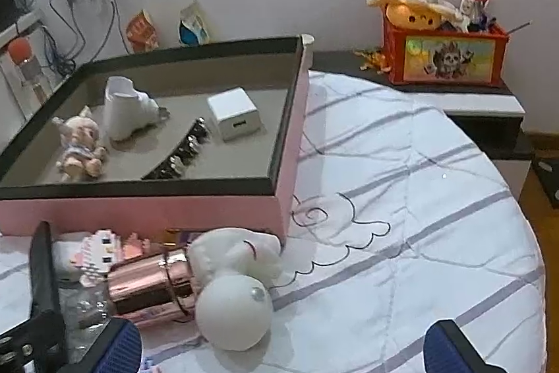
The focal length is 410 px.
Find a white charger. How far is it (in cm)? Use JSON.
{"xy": [232, 113], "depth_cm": 36.7}
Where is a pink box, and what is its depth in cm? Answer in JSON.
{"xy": [182, 214], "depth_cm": 27.6}
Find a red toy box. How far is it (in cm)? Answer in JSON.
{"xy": [442, 55], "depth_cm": 95.3}
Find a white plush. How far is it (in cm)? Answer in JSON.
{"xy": [235, 257], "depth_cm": 23.0}
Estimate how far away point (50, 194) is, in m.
0.28
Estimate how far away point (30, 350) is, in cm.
16.1
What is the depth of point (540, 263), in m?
0.26
